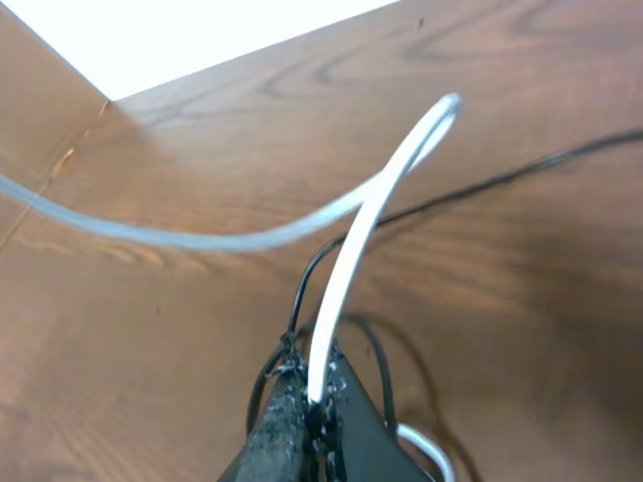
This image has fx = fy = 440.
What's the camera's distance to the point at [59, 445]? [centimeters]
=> Close to 36.4 centimeters.
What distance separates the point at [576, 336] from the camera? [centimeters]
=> About 20.9 centimeters from the camera.
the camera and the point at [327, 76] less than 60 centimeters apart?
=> Yes
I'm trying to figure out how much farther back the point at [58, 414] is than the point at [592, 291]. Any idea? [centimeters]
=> That's about 17.2 centimeters.
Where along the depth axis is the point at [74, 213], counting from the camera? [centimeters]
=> I'd estimate 63.9 centimeters.
